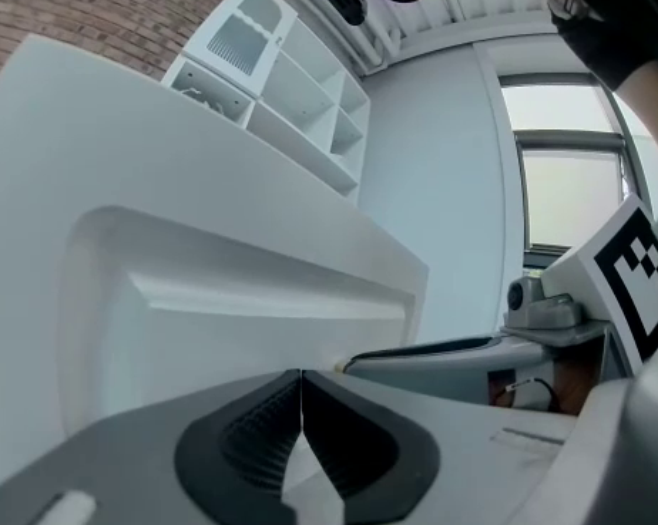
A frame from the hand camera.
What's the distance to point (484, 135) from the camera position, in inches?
43.0 inches, roughly.
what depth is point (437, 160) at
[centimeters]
Its depth is about 124.5 centimeters.
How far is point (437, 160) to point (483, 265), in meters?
0.706 meters
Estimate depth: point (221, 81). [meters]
Point (221, 81) sits about 0.514 meters away.
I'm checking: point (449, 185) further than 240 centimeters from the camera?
no
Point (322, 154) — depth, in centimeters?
Roughly 93.5 centimeters.
